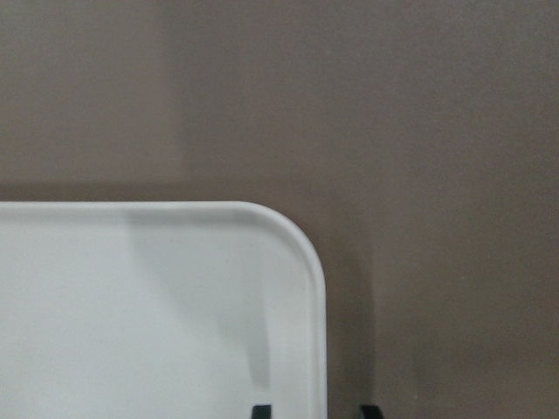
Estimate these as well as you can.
Need depth of pixel (366, 276) from the camera. Reply in plain English.
Pixel (366, 276) lies at roughly 156 millimeters from the camera.
Need depth of pixel (438, 64) from the camera. Reply in plain English.
Pixel (438, 64) lies at roughly 141 millimeters from the camera.
Need depth of pixel (254, 353) from the camera. Reply in plain English.
Pixel (254, 353) lies at roughly 171 millimeters from the camera.
Need depth of pixel (487, 115) from the camera. Reply in plain English.
Pixel (487, 115) lies at roughly 138 millimeters from the camera.
Need depth of pixel (428, 278) from the camera. Reply in plain English.
Pixel (428, 278) lies at roughly 150 millimeters from the camera.
Need depth of pixel (383, 344) from the camera. Reply in plain English.
Pixel (383, 344) lies at roughly 157 millimeters from the camera.
